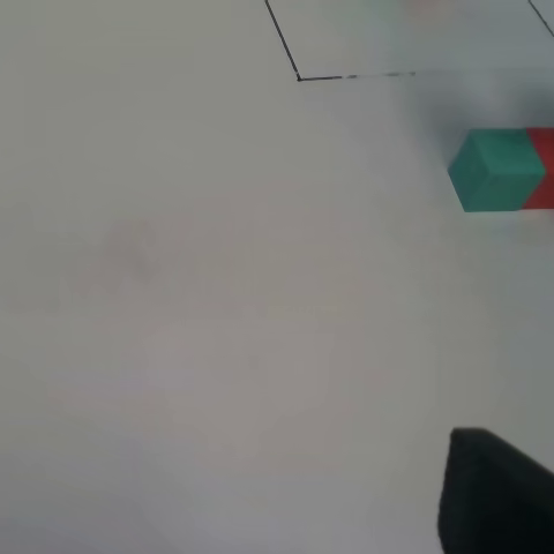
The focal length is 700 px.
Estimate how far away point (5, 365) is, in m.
0.38
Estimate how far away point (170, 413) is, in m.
0.37
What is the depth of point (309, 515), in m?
0.35
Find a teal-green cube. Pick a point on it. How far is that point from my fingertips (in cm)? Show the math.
Where the fingertips would meet: pixel (219, 451), depth ≈ 12.4 cm
Teal-green cube: pixel (498, 167), depth ≈ 45.3 cm
Ahead = object depth - fingertip depth = 45.3 - 12.4 = 32.9 cm
Right of the fingertips ≈ 18.8 cm
Down from the fingertips ≈ -10.3 cm
Straight-line distance = √(ahead² + right² + down²) = √(32.9² + 18.8² + (-10.3)²) = 39.3 cm
